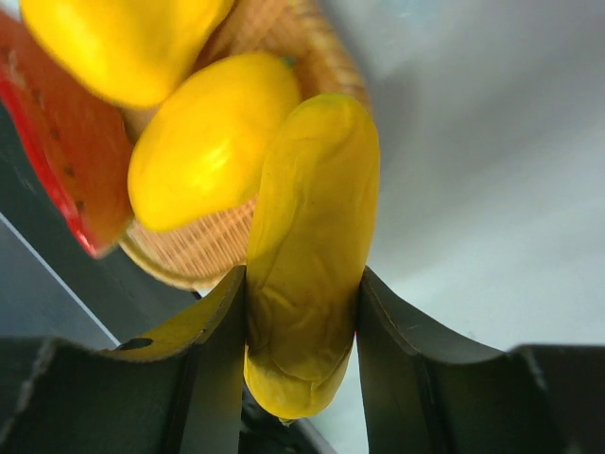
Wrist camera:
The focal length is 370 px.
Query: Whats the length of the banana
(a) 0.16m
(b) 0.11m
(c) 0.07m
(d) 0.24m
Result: b
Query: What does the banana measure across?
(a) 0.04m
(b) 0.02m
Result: a
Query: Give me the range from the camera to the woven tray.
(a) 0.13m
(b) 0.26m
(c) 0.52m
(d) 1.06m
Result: b
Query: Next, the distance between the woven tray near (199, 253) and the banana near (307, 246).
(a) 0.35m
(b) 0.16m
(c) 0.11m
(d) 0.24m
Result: b
